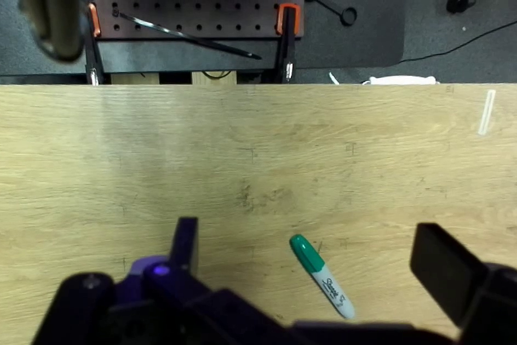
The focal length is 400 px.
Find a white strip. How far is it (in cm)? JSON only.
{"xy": [487, 112], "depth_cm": 51.8}
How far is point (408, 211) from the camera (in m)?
0.52
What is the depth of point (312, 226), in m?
0.50
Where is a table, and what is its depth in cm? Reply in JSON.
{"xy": [32, 163], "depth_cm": 43.3}
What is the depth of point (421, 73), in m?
1.46
